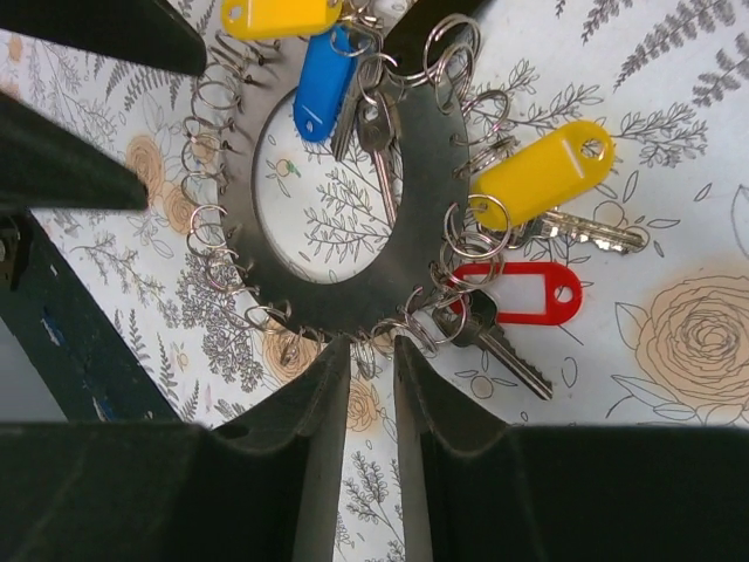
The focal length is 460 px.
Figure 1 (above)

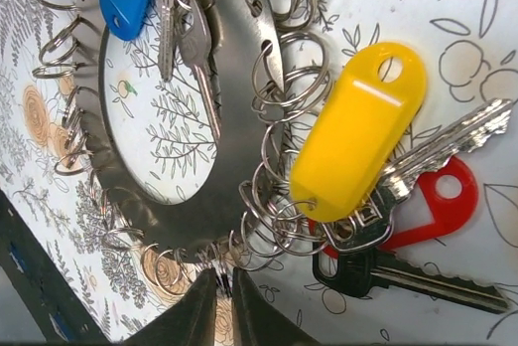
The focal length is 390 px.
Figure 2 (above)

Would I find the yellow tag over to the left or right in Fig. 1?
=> right
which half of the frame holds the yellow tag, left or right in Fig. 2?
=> right
